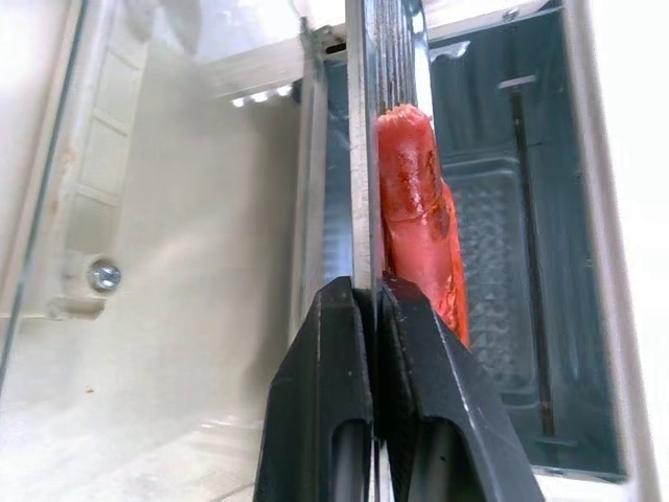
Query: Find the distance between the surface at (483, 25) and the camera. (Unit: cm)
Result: approximately 26.2 centimeters
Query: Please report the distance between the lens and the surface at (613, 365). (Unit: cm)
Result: approximately 17.8 centimeters
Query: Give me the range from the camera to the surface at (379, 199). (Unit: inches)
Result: approximately 3.8 inches
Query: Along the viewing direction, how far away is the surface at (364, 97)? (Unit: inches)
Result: approximately 4.0 inches
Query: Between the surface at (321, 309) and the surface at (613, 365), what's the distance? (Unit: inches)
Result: approximately 6.5 inches
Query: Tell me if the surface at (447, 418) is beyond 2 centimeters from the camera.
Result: yep
